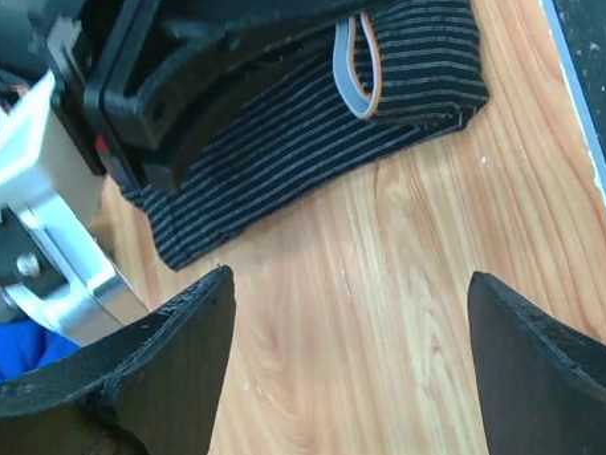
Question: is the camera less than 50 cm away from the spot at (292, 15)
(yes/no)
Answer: yes

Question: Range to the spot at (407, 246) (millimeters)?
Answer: 240 mm

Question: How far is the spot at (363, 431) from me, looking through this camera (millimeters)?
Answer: 257 mm

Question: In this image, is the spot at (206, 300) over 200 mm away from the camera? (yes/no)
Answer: no

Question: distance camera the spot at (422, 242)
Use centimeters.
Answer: 23.5 cm

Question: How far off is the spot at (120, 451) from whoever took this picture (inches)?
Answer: 3.1 in

